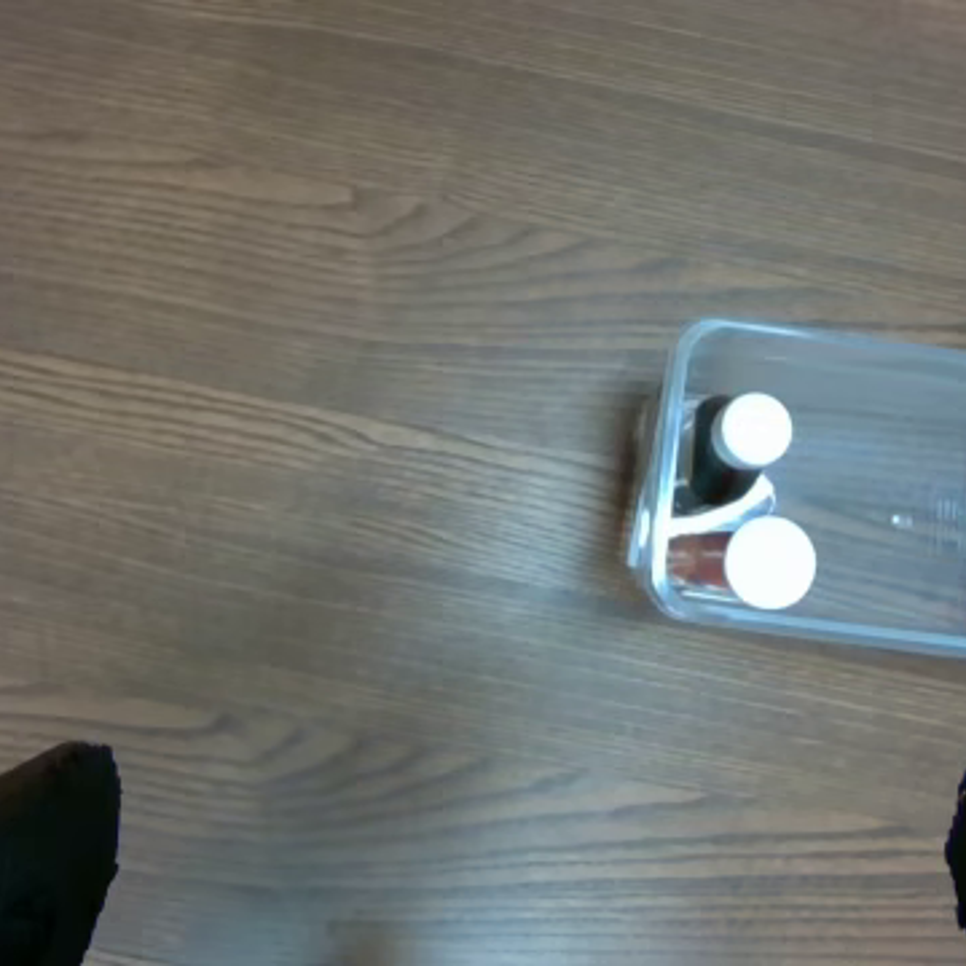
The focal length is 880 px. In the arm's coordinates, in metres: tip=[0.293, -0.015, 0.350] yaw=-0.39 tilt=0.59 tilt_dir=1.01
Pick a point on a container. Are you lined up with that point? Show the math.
Container: at (884, 484)
Going straight down, the gripper lands at: (449, 636)
Error right in the picture ≈ 0.237 m
Error up in the picture ≈ 0.084 m
Picture right, in the arm's axes = (cos(yaw), sin(yaw)) = (cos(-0.39), sin(-0.39)) = (0.925, -0.380)
Picture up, in the arm's axes = (-sin(yaw), cos(yaw)) = (0.380, 0.925)
Move = error right × picture right + error up × picture up = 0.237 × (0.925, -0.380) + 0.084 × (0.380, 0.925) = (0.251, -0.012) m
New position = tip + move = (0.293, -0.015) + (0.251, -0.012) = (0.544, -0.027) m
Distance to move = √(0.251² + (-0.012)²) = 0.251 m
Lined up (within 0.02 m)? 0.251 ≥ 0.02, so no
